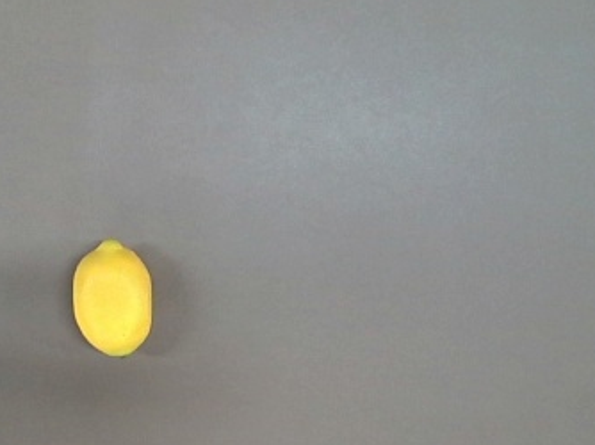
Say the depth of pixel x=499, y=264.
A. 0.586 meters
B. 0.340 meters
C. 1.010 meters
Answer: A.
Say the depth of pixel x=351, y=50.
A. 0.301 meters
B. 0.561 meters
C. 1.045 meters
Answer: B.
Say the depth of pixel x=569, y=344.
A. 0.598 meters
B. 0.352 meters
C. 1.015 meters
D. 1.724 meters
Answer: A.
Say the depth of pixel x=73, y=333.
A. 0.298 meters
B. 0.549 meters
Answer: B.
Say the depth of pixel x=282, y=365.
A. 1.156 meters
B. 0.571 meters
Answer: B.
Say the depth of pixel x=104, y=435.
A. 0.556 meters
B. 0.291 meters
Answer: A.
